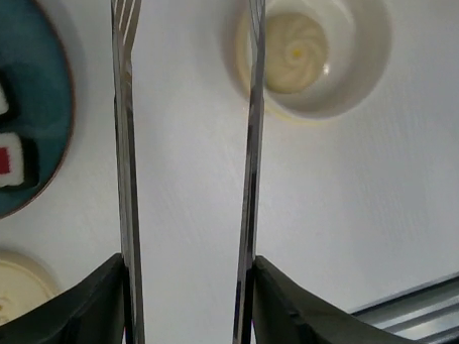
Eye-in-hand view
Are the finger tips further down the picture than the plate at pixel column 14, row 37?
yes
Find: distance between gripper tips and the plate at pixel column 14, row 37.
25.6 centimeters
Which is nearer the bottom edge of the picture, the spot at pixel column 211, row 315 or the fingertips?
the spot at pixel column 211, row 315
